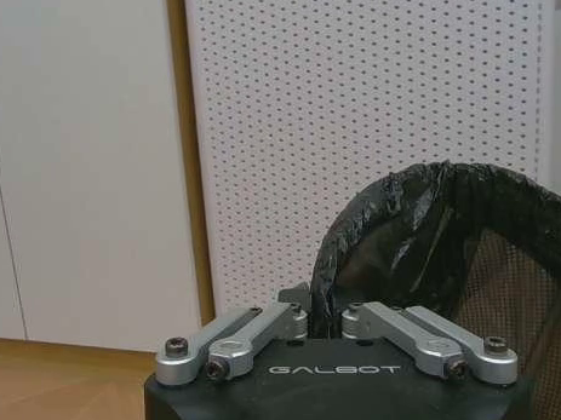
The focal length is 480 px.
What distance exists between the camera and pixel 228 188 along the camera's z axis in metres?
0.821

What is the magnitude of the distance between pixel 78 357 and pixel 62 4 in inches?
28.02

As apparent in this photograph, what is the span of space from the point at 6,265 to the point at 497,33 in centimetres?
99.2

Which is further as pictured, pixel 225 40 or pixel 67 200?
pixel 67 200

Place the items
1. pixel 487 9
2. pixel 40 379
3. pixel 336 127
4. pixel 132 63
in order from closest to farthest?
pixel 487 9 → pixel 336 127 → pixel 132 63 → pixel 40 379

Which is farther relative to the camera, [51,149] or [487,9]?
[51,149]

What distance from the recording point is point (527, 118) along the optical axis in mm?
656

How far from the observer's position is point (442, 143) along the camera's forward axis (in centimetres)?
69.7

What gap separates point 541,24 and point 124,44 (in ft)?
2.116

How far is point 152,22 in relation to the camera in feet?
2.552

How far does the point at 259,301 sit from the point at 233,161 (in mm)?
252

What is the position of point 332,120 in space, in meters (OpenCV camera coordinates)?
(0.082, -0.140, 0.738)

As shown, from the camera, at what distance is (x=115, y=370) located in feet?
3.316

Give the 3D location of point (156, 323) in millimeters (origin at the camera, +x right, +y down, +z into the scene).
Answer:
(-232, 214, 916)

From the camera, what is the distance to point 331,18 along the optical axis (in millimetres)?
703

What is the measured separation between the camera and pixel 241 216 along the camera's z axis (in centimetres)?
82.6

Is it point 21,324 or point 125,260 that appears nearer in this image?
point 125,260

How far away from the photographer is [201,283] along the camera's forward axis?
87.8 centimetres

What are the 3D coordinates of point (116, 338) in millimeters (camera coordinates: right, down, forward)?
(-319, 250, 952)

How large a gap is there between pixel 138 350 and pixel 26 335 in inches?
10.46

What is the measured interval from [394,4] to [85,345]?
0.854 metres

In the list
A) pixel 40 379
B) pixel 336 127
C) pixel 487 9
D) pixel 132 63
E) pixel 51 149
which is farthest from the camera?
pixel 40 379

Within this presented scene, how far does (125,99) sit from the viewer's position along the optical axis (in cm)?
82.5
